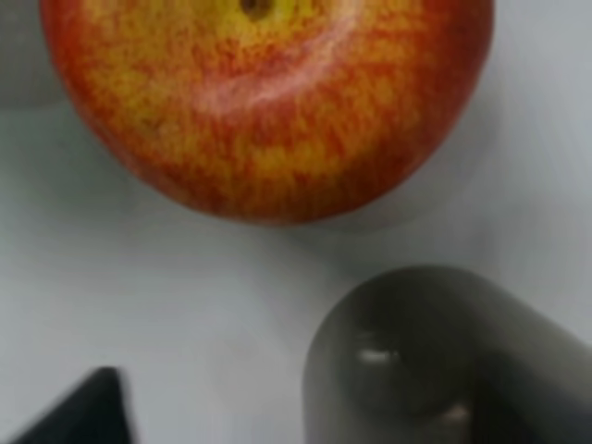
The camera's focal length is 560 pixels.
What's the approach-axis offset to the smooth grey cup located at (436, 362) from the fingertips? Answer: The smooth grey cup located at (436, 362) is 3.7 cm ahead.
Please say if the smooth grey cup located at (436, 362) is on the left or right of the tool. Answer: Right, no doubt.
